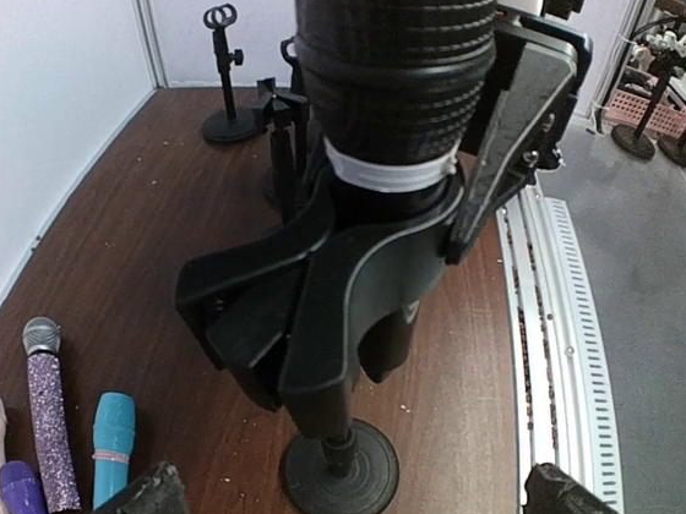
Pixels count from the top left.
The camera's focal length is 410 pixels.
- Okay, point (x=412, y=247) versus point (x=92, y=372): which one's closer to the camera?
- Point (x=412, y=247).
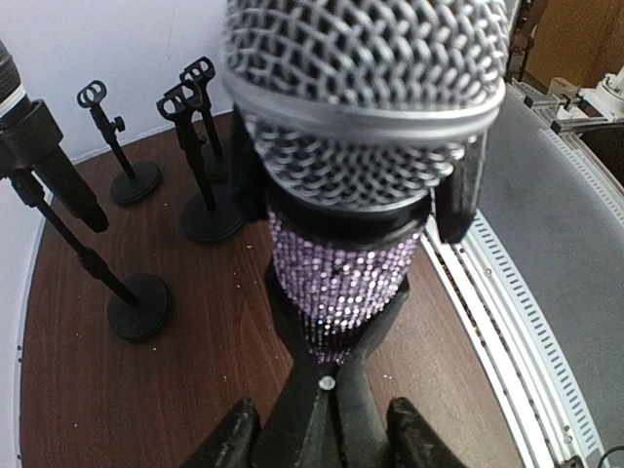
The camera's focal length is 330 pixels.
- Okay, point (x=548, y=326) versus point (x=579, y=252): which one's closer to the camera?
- Point (x=548, y=326).
